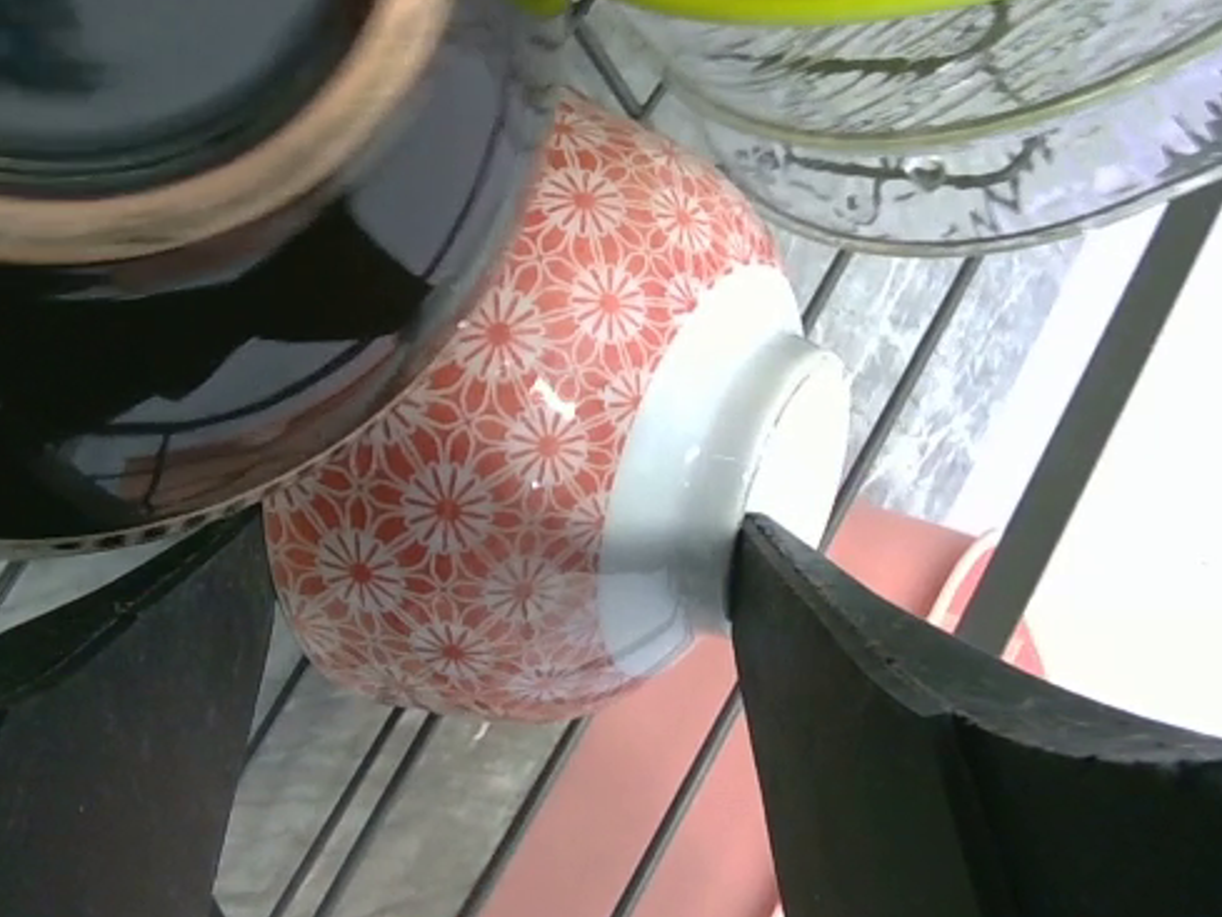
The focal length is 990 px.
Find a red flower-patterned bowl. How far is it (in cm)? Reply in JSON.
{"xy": [511, 550], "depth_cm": 12.9}
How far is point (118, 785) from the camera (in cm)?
9.3
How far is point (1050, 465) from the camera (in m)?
0.207
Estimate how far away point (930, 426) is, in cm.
43.8
